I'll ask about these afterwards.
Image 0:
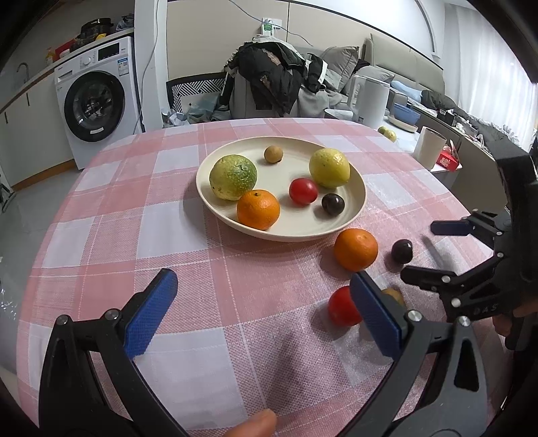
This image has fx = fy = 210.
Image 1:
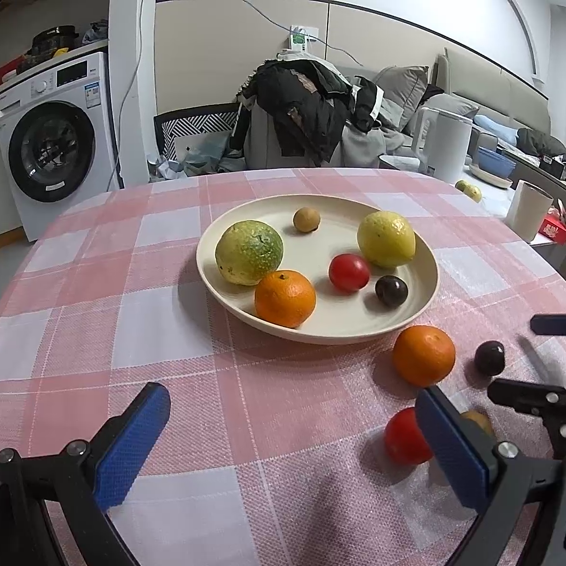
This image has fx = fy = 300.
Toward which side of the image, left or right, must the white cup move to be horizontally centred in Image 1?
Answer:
left
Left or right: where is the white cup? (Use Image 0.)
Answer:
right
